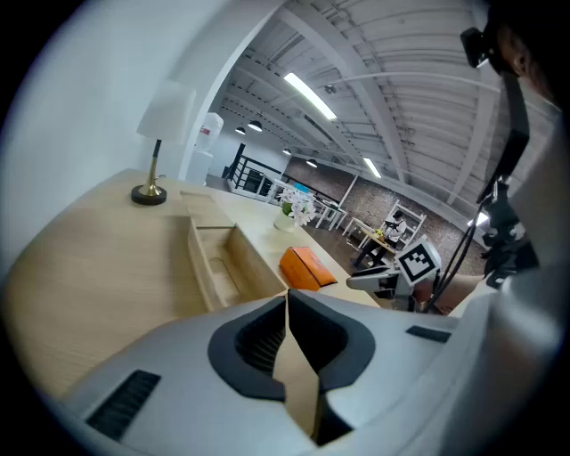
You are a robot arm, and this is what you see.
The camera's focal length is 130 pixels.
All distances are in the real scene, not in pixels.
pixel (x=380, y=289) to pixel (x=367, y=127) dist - 366.0 cm
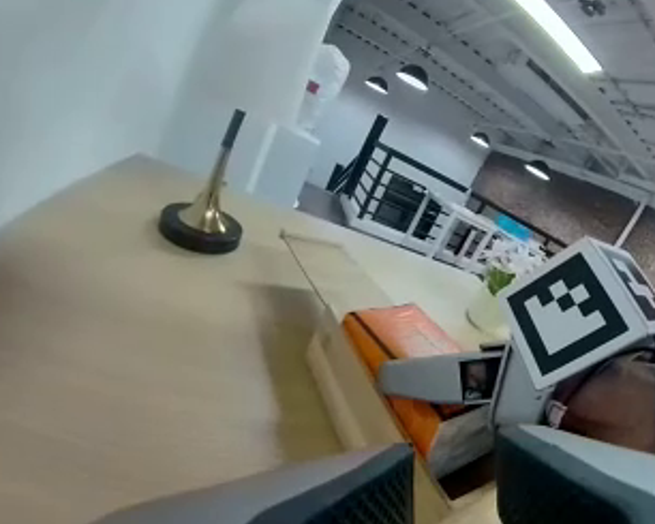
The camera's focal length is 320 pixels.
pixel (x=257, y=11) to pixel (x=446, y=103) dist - 544.5 cm
